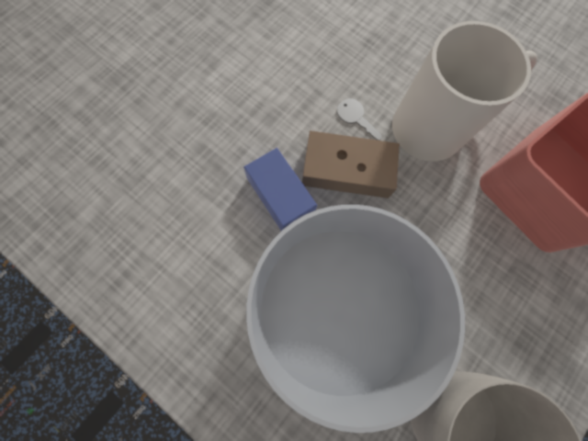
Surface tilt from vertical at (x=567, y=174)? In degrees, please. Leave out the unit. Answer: 90
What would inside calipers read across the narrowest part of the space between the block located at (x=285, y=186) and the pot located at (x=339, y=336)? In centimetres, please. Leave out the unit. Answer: 1.1
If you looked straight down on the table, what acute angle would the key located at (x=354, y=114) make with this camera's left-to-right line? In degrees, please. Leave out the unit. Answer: 48
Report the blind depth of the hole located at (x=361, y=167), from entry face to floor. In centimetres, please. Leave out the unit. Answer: 0.5
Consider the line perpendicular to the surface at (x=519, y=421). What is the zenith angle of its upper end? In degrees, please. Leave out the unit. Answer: 83
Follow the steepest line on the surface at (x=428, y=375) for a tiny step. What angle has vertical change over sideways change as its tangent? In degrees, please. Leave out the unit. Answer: 88
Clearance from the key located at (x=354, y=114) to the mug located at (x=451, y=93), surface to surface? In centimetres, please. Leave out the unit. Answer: 1.4
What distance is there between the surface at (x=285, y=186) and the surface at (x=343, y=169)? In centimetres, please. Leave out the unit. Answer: 5.6
